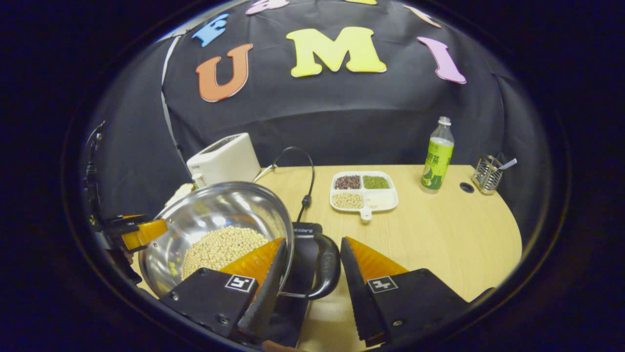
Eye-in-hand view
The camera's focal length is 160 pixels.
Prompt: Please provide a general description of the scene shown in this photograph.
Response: A light wooden table stands before a dark fabric backdrop decorated with large colourful letters. On the table are a metal bowl of pale beans or grains, a divided white dish with different contents, a bottle, a metal mesh container and a white boxy object. Black and orange gripper fingers extend into the foreground.

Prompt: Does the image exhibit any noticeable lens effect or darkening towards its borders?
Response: Yes, the image has a curved fisheye appearance with dark corners.

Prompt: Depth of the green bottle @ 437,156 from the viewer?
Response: ~26.9 cm

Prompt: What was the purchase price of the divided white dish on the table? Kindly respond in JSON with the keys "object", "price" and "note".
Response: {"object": "divided white dish", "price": null, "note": "The price cannot be determined from the photograph."}

